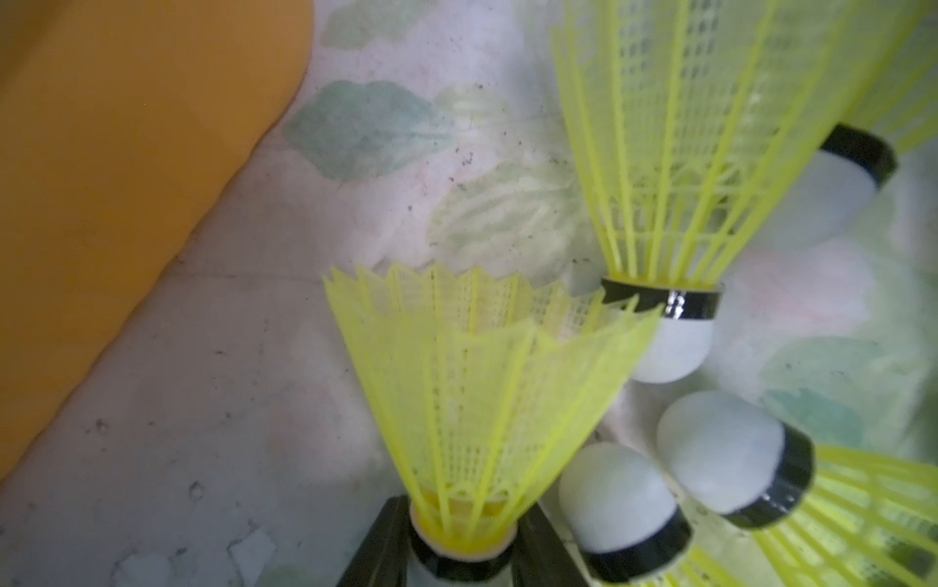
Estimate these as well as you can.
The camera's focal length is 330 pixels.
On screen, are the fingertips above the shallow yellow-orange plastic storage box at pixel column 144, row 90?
no
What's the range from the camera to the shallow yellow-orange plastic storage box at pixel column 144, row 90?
6.2 centimetres
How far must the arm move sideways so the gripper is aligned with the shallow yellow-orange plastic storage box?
6.0 centimetres to the left
